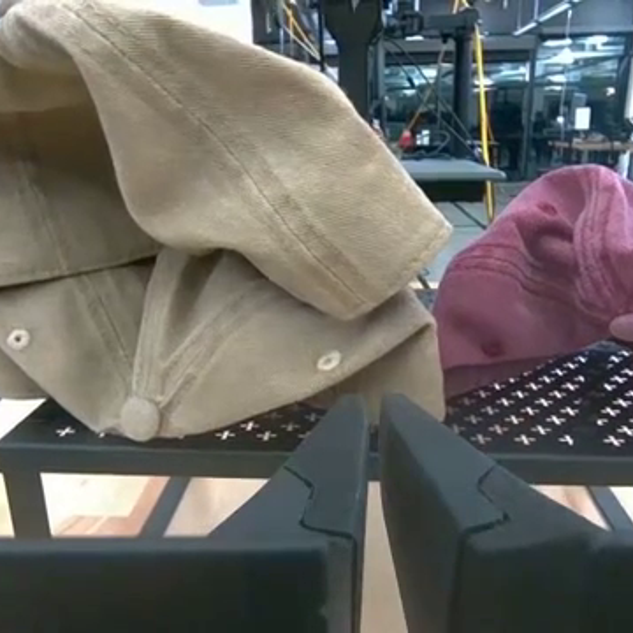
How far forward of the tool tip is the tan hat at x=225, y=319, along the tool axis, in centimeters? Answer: 10.9cm
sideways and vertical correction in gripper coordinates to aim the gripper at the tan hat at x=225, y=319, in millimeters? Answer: left by 48mm; down by 21mm
